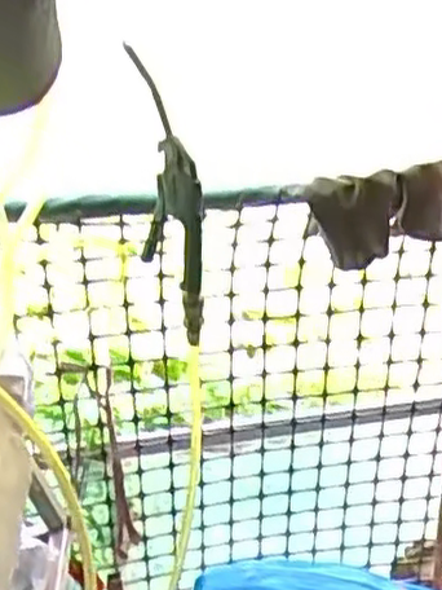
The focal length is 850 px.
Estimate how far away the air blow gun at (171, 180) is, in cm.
81.2
